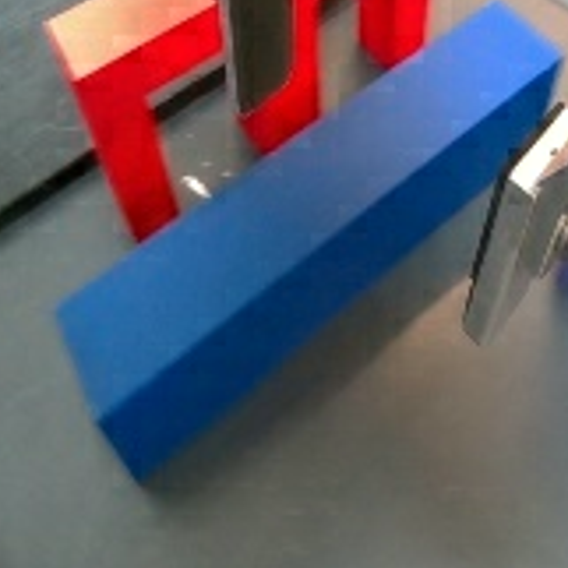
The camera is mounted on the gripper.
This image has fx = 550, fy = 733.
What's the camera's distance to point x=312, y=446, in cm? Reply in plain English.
Seen from the camera, point x=312, y=446 lies at a depth of 19.0 centimeters.
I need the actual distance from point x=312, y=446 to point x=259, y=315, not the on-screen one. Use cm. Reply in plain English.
In the real scene, point x=312, y=446 and point x=259, y=315 are separated by 3.9 centimeters, point to point.
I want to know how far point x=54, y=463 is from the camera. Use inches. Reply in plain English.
The estimated depth of point x=54, y=463 from the camera is 7.8 inches.
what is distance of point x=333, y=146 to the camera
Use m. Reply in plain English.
The distance from the camera to point x=333, y=146 is 0.201 meters.
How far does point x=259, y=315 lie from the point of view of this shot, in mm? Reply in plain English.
From the viewpoint of this photo, point x=259, y=315 is 182 millimeters away.
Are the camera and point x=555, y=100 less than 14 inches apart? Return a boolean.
true
